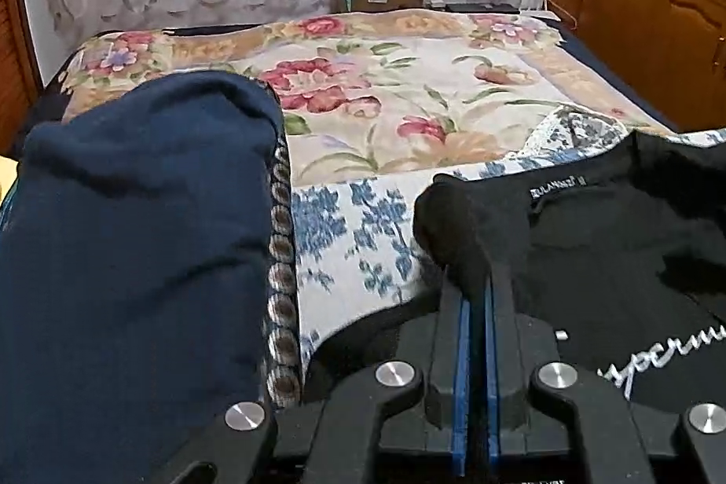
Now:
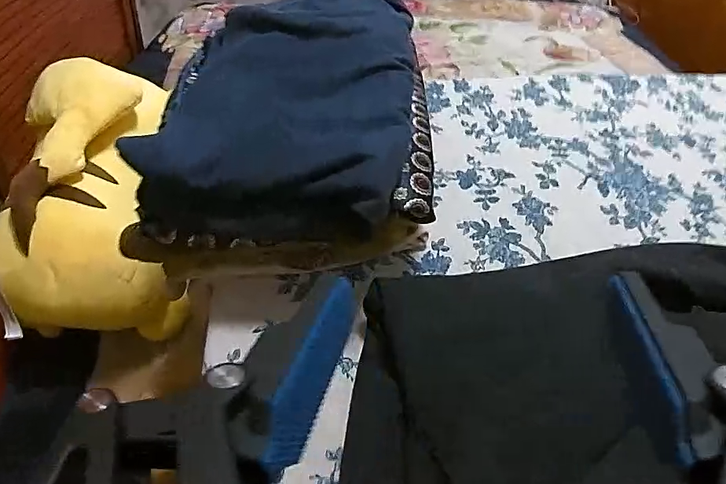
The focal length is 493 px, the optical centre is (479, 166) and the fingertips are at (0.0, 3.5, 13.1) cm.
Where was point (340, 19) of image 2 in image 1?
[149, 163]
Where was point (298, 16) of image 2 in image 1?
[97, 158]
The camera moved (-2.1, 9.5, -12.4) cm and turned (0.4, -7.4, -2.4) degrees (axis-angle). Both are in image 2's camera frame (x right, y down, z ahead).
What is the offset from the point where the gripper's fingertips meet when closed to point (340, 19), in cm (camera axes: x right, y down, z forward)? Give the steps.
Match in image 1: (149, 163)
Lens distortion: large, but it mostly cancels out here
Corrected for the turn = (149, 163) rotated by (-0.4, 7.4, 2.4) degrees = (235, 155)
Parallax in y = 155 − 19 = 136 px
Pixels from centre = 155 − 166 = -11 px
Depth = (focal length × move down − pixels from centre × move ahead) / parallax = (493 × 9.5 − (-11) × (-12.4)) / 136 = (4683.5 − 136.4) / 136 = 4547.1 / 136 = 33.4 cm
Right of the camera ≈ -10.0 cm
Down from the camera ≈ -10.6 cm
Offset = (right, down, depth) − fingertips = (-10.0, -10.6, 33.4) − (0.0, 3.5, 13.1) = (-10.0, -14.1, 20.3) cm
Would closing now pinch that exact spot? no
